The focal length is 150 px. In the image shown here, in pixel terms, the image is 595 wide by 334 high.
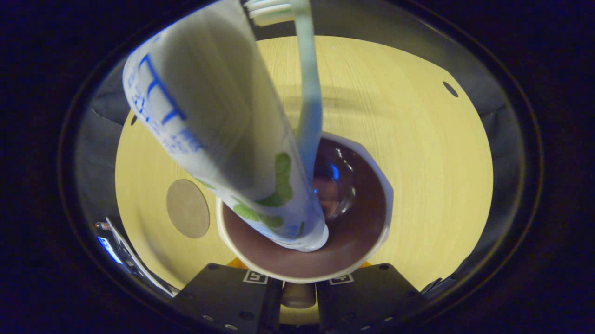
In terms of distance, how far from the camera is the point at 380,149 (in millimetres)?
165

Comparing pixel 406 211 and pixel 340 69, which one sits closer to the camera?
pixel 406 211

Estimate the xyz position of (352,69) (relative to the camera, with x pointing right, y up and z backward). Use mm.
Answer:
(87, 187, -179)

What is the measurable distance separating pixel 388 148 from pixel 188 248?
13.75 inches

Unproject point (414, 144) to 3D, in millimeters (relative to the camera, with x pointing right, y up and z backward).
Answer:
(164, 42, -162)

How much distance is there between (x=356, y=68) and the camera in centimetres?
17.9

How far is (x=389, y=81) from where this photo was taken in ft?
0.57

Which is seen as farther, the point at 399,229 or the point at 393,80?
the point at 393,80

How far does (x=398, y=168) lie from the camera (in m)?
0.16

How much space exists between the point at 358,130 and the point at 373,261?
0.20m

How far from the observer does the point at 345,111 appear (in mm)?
173

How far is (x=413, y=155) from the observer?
16.0 cm

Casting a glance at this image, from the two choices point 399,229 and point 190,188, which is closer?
point 399,229

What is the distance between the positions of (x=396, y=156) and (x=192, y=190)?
0.929 feet

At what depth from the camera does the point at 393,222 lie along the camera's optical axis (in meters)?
0.15

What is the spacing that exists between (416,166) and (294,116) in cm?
18.2

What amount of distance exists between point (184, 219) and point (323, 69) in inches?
13.47

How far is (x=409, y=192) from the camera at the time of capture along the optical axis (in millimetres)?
156

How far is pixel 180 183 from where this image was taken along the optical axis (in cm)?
17.7

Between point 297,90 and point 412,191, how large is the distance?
0.22m

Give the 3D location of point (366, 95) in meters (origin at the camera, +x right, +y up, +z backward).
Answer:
(0.096, 0.122, -0.173)
